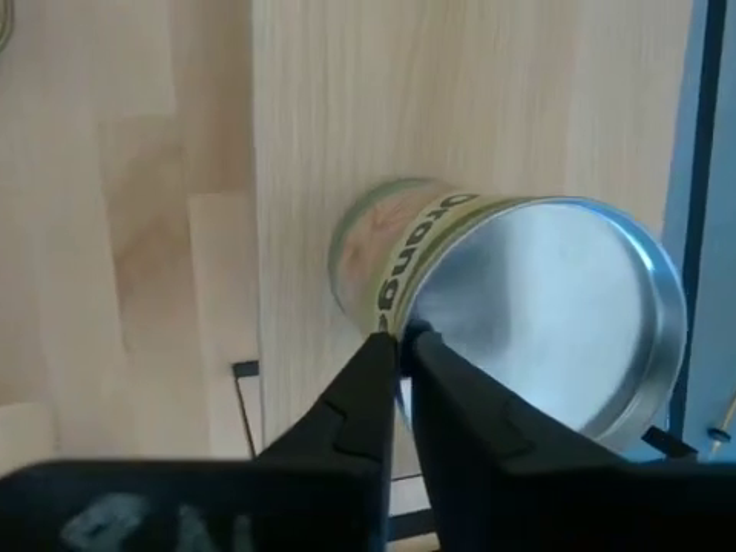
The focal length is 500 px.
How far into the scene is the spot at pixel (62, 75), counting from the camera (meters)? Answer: around 0.270 m
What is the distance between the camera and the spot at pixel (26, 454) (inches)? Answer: around 12.0 in
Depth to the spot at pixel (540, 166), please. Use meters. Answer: around 0.219 m
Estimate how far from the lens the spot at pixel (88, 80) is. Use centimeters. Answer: around 27.5 cm
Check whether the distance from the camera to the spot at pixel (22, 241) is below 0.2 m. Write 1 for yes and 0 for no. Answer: 0
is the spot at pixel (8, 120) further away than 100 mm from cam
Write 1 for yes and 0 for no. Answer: 1
